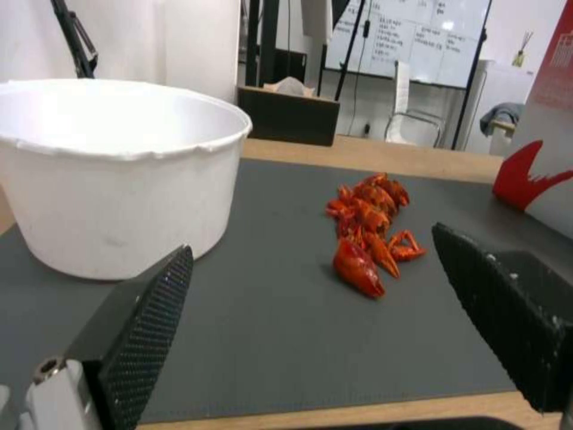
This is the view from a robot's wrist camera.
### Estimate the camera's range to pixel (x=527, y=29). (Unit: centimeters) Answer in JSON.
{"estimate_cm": 274.7}

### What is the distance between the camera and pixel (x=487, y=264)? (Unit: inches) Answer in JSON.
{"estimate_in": 3.5}

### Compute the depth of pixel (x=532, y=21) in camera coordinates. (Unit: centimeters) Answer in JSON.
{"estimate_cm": 273.2}

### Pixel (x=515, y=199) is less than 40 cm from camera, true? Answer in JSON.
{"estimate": false}

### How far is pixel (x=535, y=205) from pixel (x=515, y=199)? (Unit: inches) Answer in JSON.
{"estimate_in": 1.4}

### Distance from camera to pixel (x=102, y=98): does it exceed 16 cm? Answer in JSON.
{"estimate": true}

